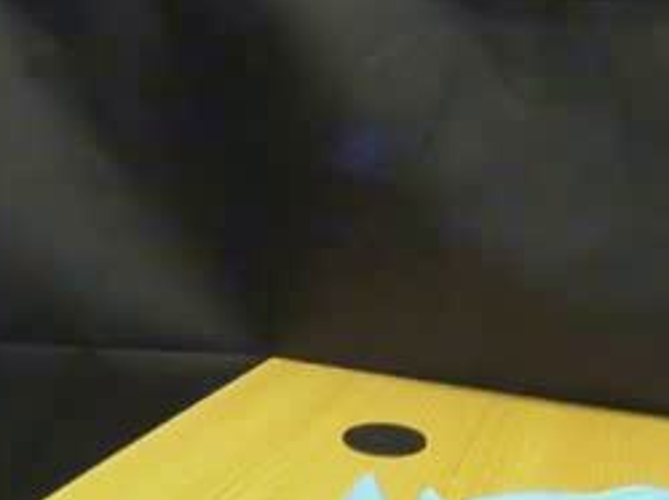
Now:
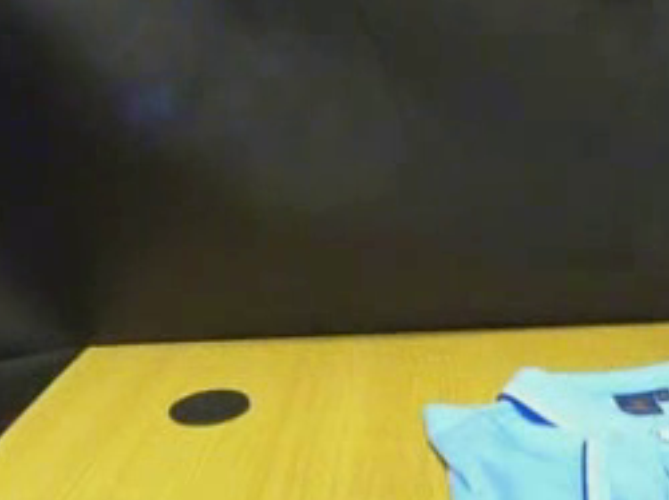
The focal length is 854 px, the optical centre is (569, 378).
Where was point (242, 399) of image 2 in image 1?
[419, 438]
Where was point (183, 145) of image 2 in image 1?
[412, 176]
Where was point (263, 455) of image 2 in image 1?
[430, 496]
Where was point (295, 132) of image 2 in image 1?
[528, 182]
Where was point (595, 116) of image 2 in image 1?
out of view
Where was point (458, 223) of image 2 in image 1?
out of view
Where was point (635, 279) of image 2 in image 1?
out of view
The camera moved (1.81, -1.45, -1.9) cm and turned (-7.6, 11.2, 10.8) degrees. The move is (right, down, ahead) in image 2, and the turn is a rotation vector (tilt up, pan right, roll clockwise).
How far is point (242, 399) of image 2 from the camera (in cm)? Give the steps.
Match in image 1: (419, 438)
Lens distortion: too large to triangulate
Estimated depth ≈ 52.7 cm
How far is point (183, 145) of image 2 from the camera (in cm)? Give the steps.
Match in image 1: (412, 176)
Lens distortion: too large to triangulate
Estimated depth ≈ 53.6 cm
